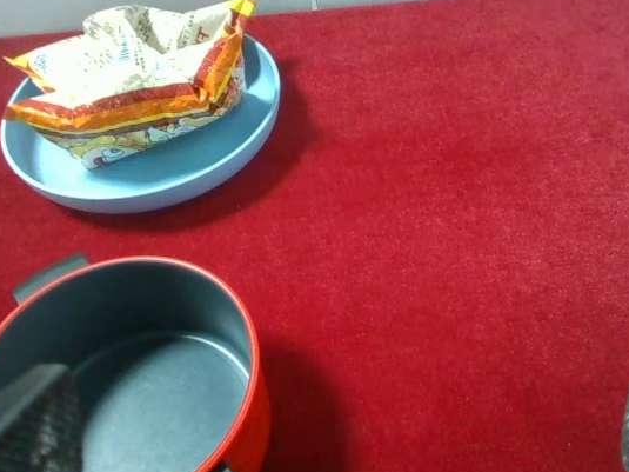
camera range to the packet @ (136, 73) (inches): 19.2
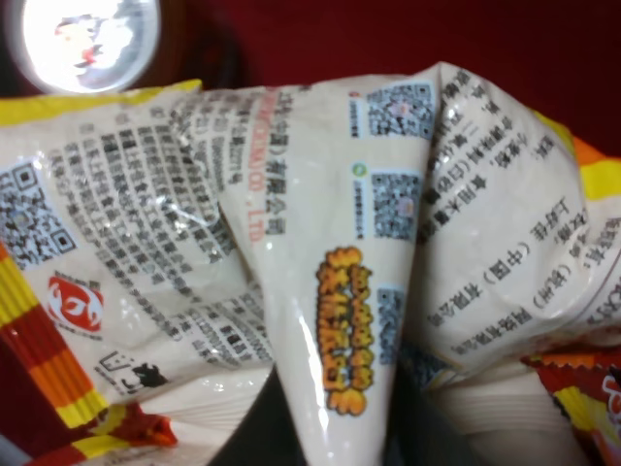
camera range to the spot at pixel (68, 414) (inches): 4.3
